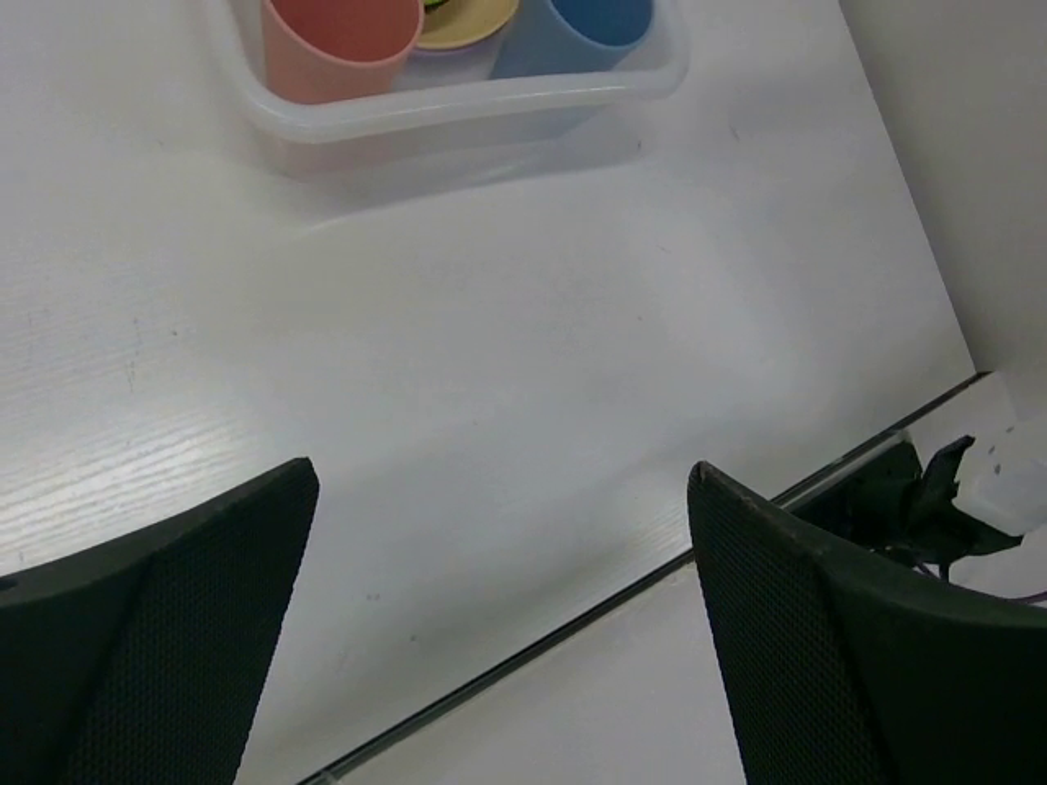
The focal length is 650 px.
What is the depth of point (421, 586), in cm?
44.0
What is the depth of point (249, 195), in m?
0.427
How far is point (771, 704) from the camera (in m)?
0.097
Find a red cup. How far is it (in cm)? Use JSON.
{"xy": [329, 31], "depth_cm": 40.0}
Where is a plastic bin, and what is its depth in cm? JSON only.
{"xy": [445, 105], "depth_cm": 35.8}
